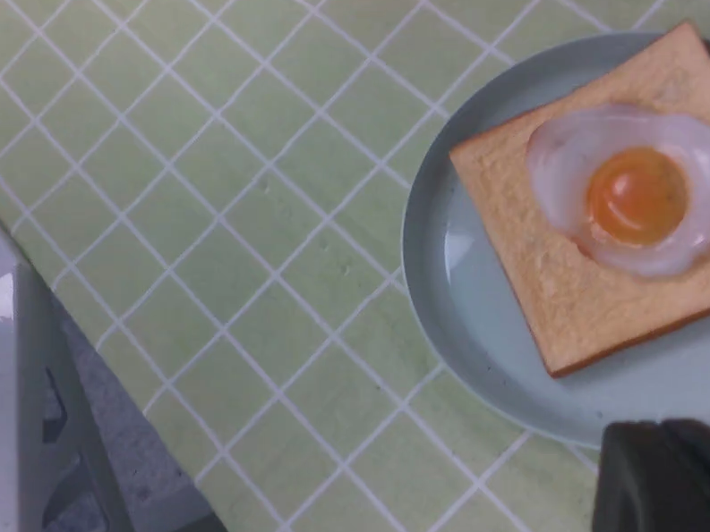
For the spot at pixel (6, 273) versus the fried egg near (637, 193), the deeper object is the spot at pixel (6, 273).
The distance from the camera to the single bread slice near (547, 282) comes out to 0.349 metres.
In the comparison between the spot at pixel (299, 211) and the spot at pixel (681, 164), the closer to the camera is the spot at pixel (681, 164).
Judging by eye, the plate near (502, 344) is 0.366 metres from the camera.
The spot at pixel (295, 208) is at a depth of 0.422 metres.
